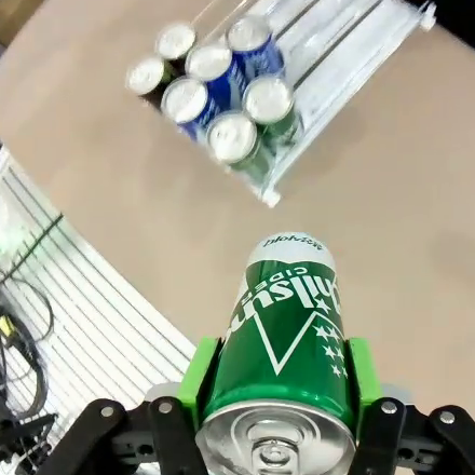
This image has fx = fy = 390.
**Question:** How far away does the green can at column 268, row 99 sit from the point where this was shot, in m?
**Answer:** 0.373 m

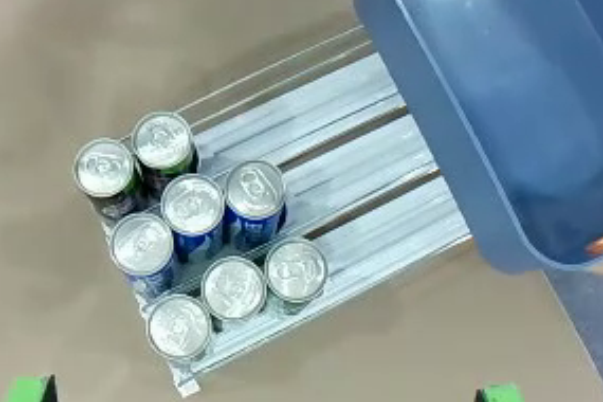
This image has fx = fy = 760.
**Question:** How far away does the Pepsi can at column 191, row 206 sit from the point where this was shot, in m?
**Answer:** 0.612 m

